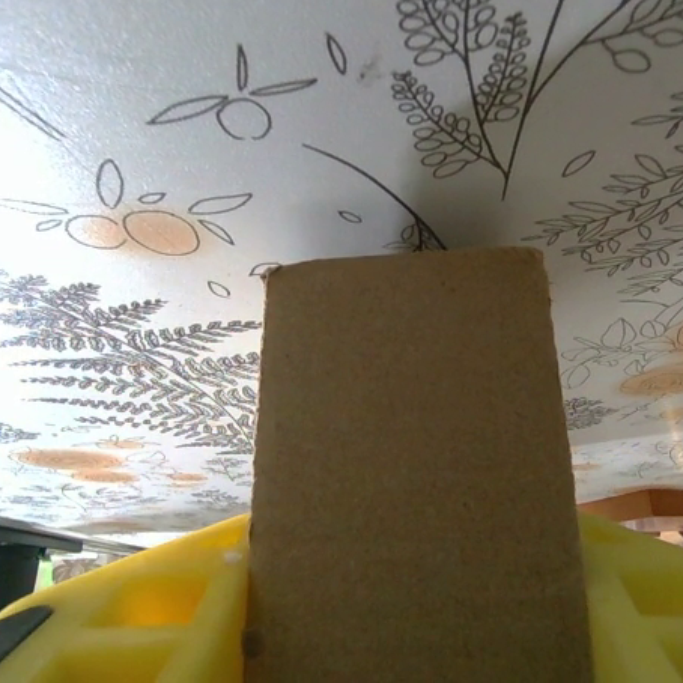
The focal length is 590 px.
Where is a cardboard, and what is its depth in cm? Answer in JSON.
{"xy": [417, 539], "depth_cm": 7.1}
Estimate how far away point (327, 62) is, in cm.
6.3
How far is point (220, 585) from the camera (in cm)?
7.2
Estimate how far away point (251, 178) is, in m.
0.080
